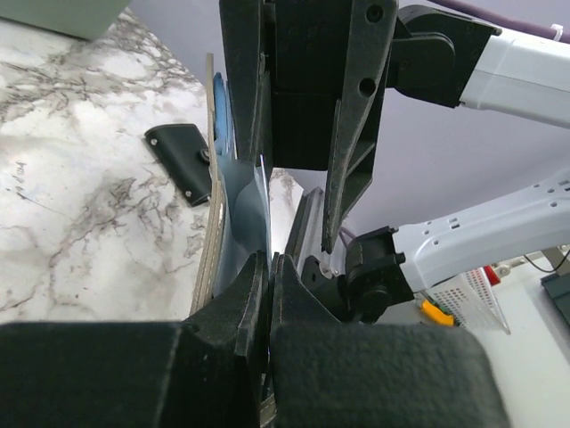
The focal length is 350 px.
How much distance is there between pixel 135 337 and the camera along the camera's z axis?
3.3cm

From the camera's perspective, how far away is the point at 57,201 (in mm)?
292

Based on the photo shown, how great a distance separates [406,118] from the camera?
603mm

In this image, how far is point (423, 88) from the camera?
251 mm

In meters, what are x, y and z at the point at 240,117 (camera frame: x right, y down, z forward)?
(-0.023, -0.050, 0.174)

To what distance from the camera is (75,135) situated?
34.3cm

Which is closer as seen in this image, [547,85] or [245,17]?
[245,17]

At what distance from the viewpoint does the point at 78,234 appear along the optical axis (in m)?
0.29

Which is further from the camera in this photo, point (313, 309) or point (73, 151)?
point (73, 151)

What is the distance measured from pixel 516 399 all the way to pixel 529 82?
7.692 feet

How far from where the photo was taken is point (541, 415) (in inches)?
73.13

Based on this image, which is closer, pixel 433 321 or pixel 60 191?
pixel 60 191

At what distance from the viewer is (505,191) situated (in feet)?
2.10

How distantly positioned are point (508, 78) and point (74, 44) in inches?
18.17

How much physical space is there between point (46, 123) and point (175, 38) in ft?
1.14

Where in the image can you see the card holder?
(213,222)

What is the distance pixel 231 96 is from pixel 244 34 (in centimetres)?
3.1

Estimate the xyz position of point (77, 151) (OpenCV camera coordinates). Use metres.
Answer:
(-0.204, -0.065, 0.335)
